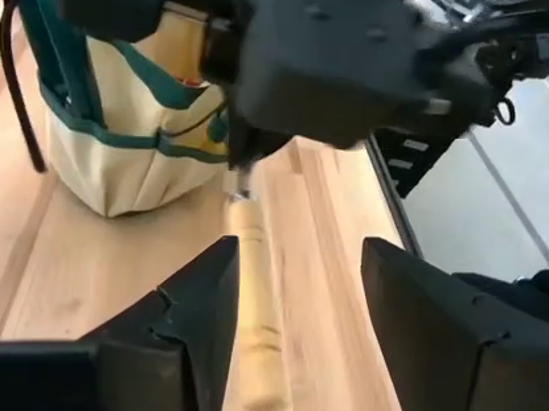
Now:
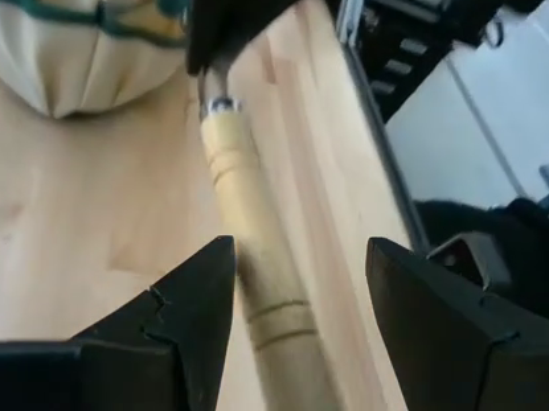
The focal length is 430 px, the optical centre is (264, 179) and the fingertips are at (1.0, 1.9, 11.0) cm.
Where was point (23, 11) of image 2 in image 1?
[95, 138]
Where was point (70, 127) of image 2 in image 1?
[121, 224]
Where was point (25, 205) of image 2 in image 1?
[83, 299]
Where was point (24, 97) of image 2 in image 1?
[86, 202]
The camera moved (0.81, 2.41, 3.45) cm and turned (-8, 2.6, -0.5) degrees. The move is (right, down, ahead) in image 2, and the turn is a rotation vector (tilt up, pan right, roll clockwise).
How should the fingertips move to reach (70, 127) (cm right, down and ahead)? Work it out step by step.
In image 1: (121, 224)
Lens distortion: small
Without the rotation = (121, 224) rotated by (8, -2.6, 0.5) degrees = (100, 163)
Shift in y = 163 − 127 = 36 px
Pixels from centre = 163 − 179 = -16 px
Depth = (focal length × move down − pixels from centre × move ahead) / shift = (430 × 2.41 − (-16) × 3.45) / 36 = (1036.3 − (-55.2)) / 36 = 1091.5 / 36 = 30.3 cm
Right of the camera = (x − centre x) × depth / focal length = (70 − 264) × 30.3 / 430 = -13.7 cm
Down from the camera = (y − centre y) × depth / focal length = (127 − 179) × 30.3 / 430 = -3.7 cm
From the fingertips = (right, down, depth) − fingertips = (-13.7, -3.7, 30.3) − (1.0, 1.9, 11.0) = (-14.7, -5.6, 19.3) cm
Between the fingers? no
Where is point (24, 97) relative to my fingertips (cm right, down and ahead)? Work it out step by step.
In image 1: (86, 202)
Lens distortion: small
Without the rotation = (86, 202) rotated by (8, -2.6, 0.5) degrees = (62, 140)
Shift in y = 140 − 97 = 43 px
Pixels from centre = 140 − 179 = -39 px
Depth = (focal length × move down − pixels from centre × move ahead) / shift = (430 × 2.41 − (-39) × 3.45) / 43 = (1036.3 − (-134.55)) / 43 = 1170.85 / 43 = 27.2 cm
Right of the camera = (x − centre x) × depth / focal length = (24 − 264) × 27.2 / 430 = -15.2 cm
Down from the camera = (y − centre y) × depth / focal length = (97 − 179) × 27.2 / 430 = -5.2 cm
From the fingertips = (right, down, depth) − fingertips = (-15.2, -5.2, 27.2) − (1.0, 1.9, 11.0) = (-16.2, -7.1, 16.2) cm
Between the fingers? no
